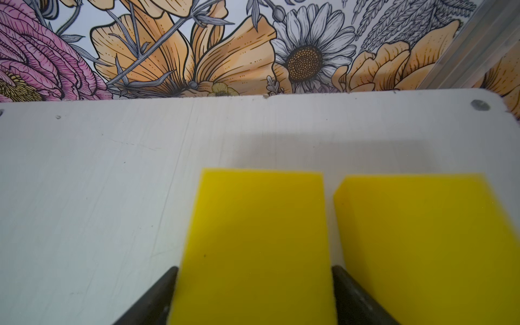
How much does the wrist need to advance for the fingertips to be even with the white top board at pixel (101, 165)? A rough figure will do.
=> Looks like 80 millimetres.
In this wrist-cam shot, is the thick bright yellow sponge block at pixel (430, 244) on the left or the right side of the fingers?
=> Looks like right.
On which side, left or right, of the fingers is the white top board at pixel (101, 165)?
=> Left, that's it.
What is the up/down distance the TCP must travel in the tool frame to align with the white top board at pixel (101, 165)? A rough figure will do.
=> Move 23 millimetres up.
